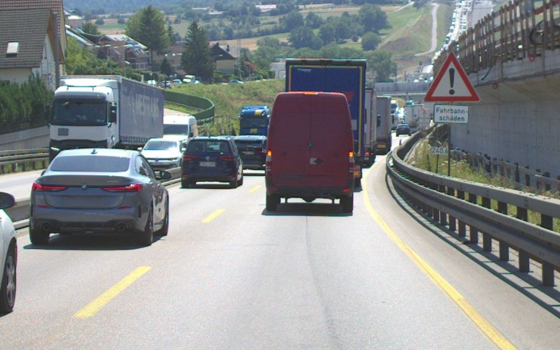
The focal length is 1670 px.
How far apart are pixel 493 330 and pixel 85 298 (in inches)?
176

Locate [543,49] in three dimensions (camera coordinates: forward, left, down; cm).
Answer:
(4402, -697, -330)

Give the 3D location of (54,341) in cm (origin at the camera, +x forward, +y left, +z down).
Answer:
(1286, 174, 128)

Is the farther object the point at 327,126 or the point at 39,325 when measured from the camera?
the point at 327,126

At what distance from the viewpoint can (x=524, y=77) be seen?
50.3 meters

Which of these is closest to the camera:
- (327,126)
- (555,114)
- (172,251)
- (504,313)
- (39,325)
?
(39,325)

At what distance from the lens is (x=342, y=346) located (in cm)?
1257

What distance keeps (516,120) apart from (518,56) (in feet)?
46.9

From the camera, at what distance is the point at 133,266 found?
808 inches

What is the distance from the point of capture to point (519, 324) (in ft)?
47.0

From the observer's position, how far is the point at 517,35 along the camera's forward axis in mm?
50406

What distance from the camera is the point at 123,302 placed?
1584 centimetres

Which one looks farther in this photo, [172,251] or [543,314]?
[172,251]

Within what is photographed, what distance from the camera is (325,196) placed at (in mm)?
37217

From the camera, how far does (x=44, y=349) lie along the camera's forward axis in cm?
1238

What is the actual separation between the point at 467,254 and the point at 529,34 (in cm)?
2533

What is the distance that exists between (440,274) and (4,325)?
275 inches

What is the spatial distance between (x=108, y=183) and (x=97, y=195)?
0.22 meters

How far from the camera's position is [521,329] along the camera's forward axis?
1386cm

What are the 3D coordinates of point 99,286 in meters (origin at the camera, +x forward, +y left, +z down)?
(17.57, 1.90, 1.17)

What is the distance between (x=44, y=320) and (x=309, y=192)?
21.7 metres

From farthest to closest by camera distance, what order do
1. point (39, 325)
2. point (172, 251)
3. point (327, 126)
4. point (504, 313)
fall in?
point (327, 126)
point (172, 251)
point (504, 313)
point (39, 325)

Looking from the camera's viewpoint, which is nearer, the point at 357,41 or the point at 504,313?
the point at 504,313
